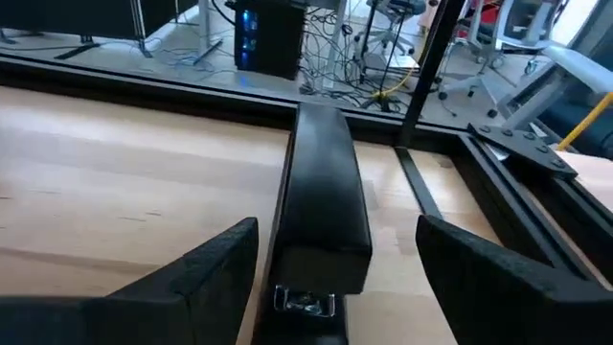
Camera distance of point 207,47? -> That's 2.525 meters.
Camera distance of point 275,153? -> That's 0.227 meters.
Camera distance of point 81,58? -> That's 1.988 meters.
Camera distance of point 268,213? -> That's 0.178 meters.
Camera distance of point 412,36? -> That's 3.316 meters.
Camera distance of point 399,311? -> That's 0.141 meters.
